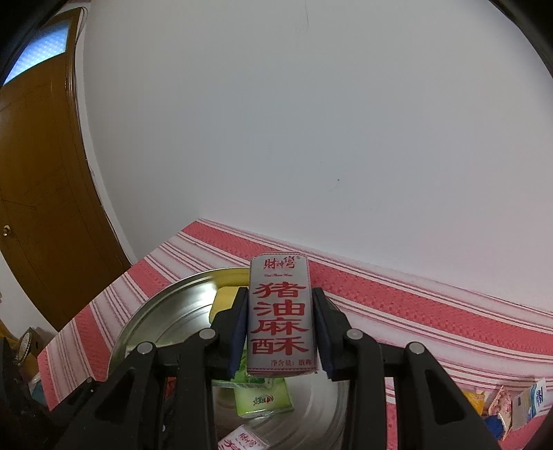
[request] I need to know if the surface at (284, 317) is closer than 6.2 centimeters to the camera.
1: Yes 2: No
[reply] 2
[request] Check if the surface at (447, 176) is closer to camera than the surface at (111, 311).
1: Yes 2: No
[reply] 1
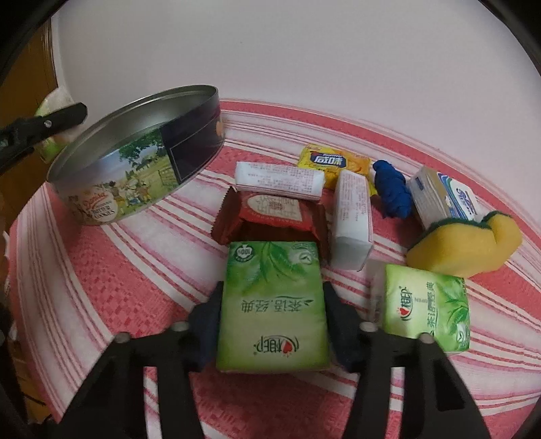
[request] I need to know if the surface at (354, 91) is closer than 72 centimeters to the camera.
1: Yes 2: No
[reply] 1
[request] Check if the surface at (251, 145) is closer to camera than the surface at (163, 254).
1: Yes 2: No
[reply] 2
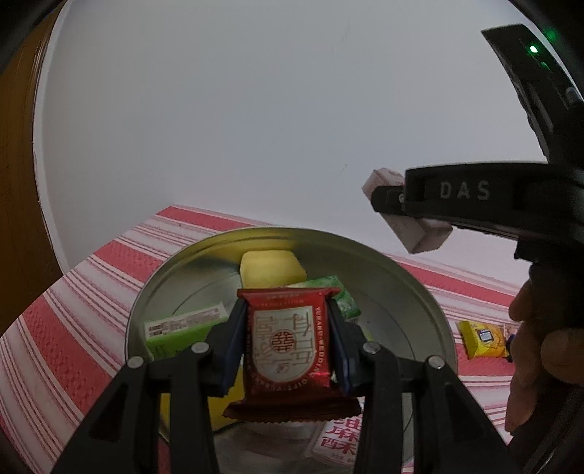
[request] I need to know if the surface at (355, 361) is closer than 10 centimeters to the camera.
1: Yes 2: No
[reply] 1
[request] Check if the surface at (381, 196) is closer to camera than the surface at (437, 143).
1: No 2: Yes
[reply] 2
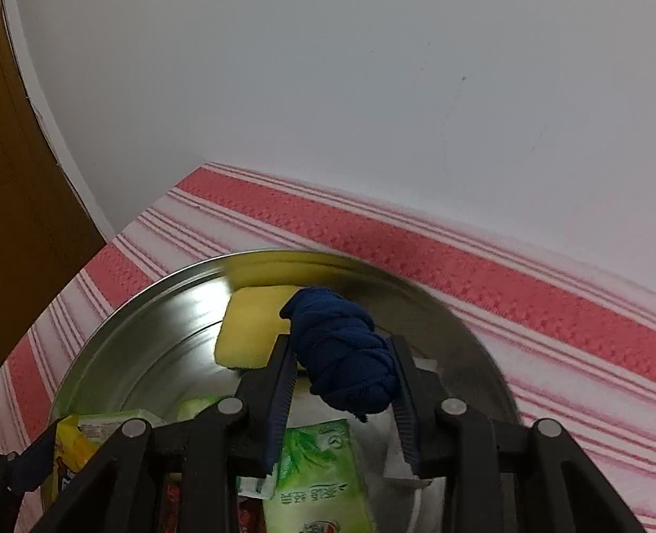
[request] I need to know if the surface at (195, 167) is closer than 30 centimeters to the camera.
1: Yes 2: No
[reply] 2
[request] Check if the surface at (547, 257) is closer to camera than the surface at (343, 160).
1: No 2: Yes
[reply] 2
